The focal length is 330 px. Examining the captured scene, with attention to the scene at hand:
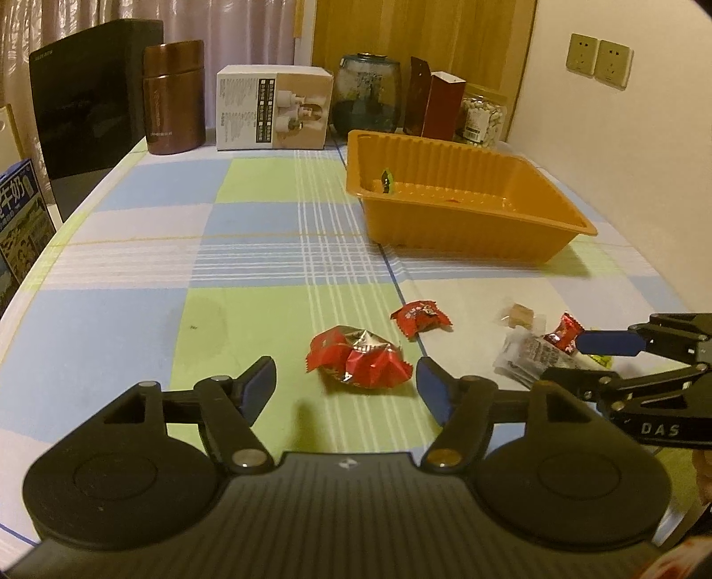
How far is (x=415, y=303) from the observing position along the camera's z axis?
25.5 centimetres

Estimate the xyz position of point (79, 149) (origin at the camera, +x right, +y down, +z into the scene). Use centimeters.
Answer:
(-69.2, -34.2, 59.7)

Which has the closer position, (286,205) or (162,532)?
(162,532)

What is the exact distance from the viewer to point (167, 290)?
255mm

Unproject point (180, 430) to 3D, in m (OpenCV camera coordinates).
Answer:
(-0.097, 0.086, 0.162)

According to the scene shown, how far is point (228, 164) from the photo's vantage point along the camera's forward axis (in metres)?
0.458

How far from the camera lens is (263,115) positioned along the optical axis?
0.477 metres

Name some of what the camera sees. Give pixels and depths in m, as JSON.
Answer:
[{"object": "crumpled red-and-silver foil snack", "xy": [357, 360], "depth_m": 0.195}, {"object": "checked tablecloth", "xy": [133, 285], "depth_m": 0.253}, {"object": "brown flask", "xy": [174, 98], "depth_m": 0.428}]

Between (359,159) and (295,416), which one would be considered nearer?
(295,416)

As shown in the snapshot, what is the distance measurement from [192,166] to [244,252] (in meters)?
0.249

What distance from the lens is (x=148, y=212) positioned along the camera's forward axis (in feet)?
1.129

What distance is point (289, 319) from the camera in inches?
9.82

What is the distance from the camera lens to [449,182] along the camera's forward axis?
45.5 cm

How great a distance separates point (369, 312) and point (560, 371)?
0.499ft

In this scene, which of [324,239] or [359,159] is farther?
[359,159]

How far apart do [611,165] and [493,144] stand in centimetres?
26.3

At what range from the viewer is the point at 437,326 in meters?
0.258

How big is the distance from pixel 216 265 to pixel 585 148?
2.259 feet
